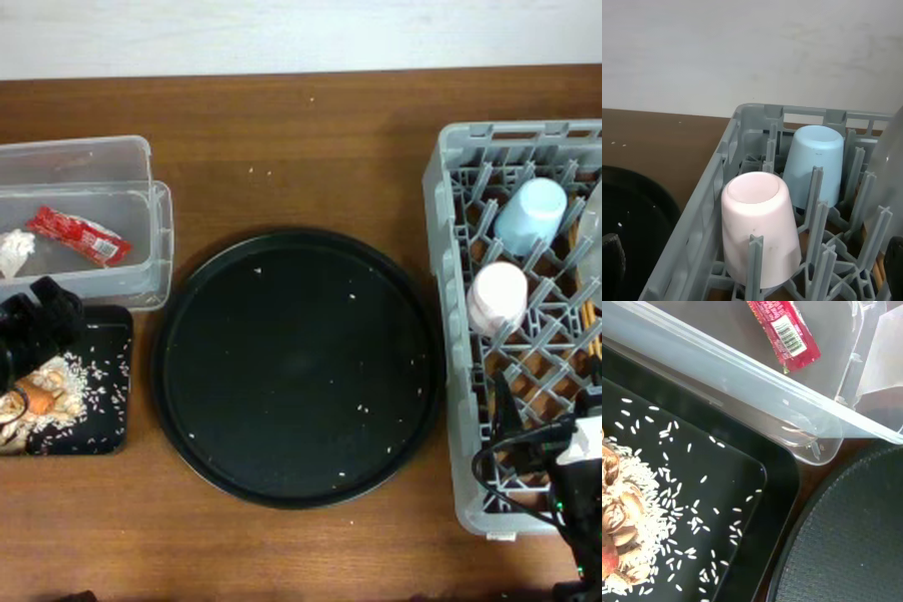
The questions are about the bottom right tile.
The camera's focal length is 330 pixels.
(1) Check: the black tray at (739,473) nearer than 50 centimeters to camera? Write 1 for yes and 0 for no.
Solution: 1
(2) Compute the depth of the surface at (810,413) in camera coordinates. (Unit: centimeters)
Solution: 21.1 centimeters.
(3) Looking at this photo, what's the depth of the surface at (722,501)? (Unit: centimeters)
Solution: 25.8 centimeters.
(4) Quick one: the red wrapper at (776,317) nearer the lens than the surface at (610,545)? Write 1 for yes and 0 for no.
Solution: 0
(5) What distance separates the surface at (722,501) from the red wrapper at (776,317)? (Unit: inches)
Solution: 6.1 inches.
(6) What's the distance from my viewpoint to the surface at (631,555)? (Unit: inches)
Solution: 8.8 inches.
